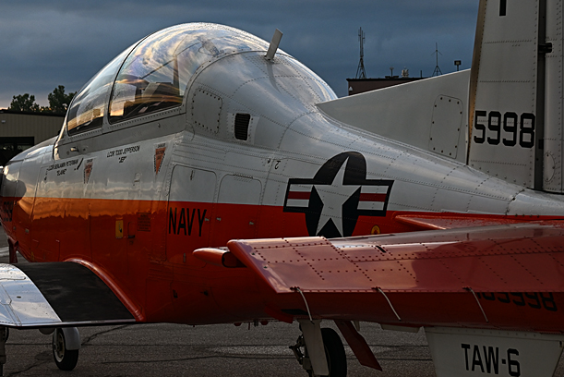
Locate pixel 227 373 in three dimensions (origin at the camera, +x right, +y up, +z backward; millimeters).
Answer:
(-559, -1898, -8014)

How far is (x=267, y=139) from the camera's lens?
5719 mm

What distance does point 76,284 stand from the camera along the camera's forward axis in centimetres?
666

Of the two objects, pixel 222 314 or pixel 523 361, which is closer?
pixel 523 361

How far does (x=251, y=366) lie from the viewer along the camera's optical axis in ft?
27.3

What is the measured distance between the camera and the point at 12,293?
5.97 m

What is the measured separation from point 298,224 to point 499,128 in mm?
1447

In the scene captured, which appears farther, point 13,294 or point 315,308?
point 13,294

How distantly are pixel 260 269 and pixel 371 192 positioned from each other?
1636 millimetres

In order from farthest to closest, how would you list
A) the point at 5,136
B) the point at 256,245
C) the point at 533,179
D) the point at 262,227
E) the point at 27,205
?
the point at 5,136
the point at 27,205
the point at 262,227
the point at 533,179
the point at 256,245

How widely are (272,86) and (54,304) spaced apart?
2.39 metres

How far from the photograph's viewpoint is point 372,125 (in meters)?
5.37

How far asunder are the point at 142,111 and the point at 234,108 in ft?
3.82

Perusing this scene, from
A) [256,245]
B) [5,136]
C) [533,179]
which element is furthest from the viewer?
[5,136]

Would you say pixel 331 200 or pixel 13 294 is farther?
pixel 13 294

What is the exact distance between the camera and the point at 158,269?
624 centimetres

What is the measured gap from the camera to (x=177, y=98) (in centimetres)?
641

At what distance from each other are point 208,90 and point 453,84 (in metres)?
2.11

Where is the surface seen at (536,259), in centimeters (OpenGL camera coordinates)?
(120, -33, -372)

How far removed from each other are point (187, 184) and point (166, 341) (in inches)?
173

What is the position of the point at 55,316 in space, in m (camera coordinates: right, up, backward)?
(-1.70, -0.96, -5.85)

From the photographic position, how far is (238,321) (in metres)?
6.08

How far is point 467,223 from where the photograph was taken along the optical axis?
14.6ft
